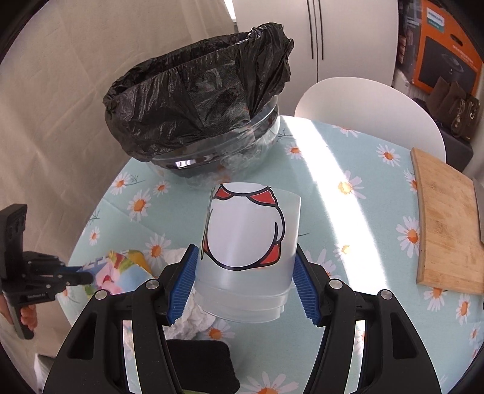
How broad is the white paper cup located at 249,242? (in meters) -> About 0.048 m.
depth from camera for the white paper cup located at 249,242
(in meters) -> About 0.081 m.
